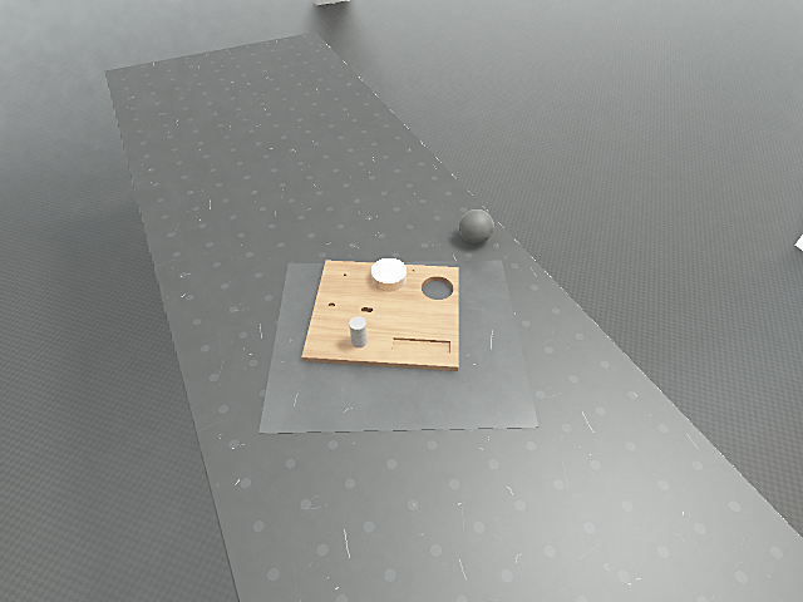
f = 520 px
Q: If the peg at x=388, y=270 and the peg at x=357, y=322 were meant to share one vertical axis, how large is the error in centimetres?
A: 13 cm
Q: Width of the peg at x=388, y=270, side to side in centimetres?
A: 5 cm
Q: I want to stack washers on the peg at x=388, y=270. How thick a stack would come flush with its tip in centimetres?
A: 2 cm
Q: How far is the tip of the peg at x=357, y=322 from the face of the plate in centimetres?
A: 4 cm
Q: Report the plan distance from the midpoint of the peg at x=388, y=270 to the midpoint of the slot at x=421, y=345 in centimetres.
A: 14 cm
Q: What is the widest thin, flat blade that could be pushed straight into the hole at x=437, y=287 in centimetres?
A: 5 cm
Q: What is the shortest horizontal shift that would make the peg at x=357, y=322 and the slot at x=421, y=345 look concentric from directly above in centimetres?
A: 9 cm
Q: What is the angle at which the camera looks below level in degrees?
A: 48°
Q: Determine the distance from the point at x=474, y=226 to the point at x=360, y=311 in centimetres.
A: 23 cm
